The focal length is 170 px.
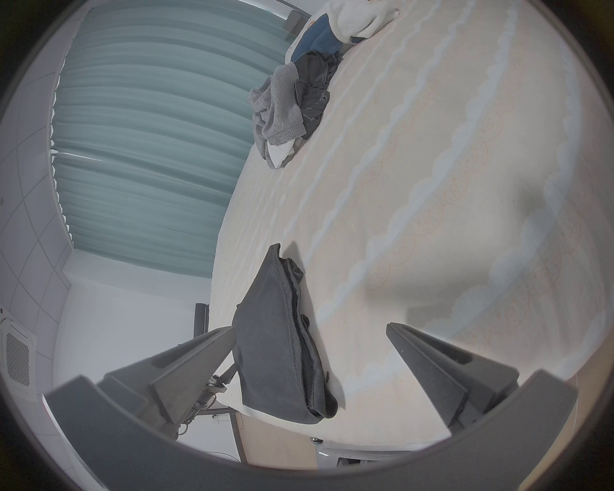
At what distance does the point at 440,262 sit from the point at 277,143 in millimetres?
334

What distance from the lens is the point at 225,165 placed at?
4.616 ft

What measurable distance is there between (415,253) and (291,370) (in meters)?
0.19

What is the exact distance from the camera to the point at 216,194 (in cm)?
158.8

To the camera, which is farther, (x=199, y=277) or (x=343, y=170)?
(x=199, y=277)

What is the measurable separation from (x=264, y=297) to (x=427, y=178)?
0.25 metres

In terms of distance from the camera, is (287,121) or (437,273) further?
(287,121)

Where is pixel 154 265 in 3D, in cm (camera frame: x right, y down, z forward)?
(-233.6, 30.2, 197.0)

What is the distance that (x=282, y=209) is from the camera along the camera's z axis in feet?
1.02

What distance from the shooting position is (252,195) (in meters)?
0.58

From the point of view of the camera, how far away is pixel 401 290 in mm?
106

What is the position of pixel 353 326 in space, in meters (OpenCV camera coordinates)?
(0.041, 0.070, 0.133)

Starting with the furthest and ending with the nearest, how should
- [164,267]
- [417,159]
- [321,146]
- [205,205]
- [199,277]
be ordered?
1. [199,277]
2. [164,267]
3. [205,205]
4. [321,146]
5. [417,159]

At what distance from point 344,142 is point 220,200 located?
1.80 meters

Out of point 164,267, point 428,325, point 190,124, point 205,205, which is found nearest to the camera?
point 428,325

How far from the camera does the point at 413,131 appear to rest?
113 millimetres

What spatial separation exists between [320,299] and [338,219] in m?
0.09

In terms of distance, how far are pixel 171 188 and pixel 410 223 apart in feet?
6.62

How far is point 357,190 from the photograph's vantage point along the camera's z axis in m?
0.16

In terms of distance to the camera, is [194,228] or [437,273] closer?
[437,273]

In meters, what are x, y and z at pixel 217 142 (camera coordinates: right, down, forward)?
(-0.803, -0.925, 1.229)

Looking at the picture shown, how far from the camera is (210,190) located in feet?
5.04

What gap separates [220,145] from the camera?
49.50 inches
